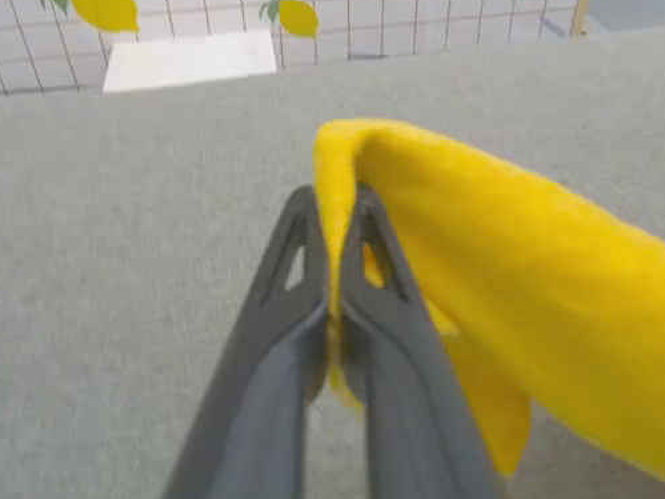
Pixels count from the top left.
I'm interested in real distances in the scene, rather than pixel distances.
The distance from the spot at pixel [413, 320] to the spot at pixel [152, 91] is 35.3 centimetres.
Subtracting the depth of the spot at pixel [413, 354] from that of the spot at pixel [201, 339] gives 17.7 centimetres.
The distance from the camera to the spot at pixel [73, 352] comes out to 24.9 centimetres.
